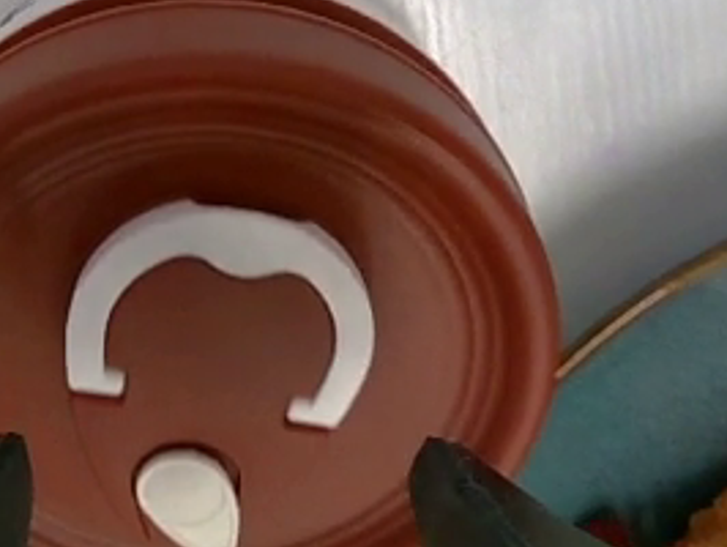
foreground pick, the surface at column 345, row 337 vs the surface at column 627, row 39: the surface at column 345, row 337
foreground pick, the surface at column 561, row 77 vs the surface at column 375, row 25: the surface at column 375, row 25
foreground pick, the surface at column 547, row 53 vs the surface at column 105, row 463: the surface at column 105, row 463
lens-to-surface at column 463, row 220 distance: 0.16 m
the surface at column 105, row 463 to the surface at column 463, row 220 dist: 0.07 m
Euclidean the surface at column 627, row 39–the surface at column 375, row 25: 0.07 m
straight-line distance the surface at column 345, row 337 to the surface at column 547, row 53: 0.09 m
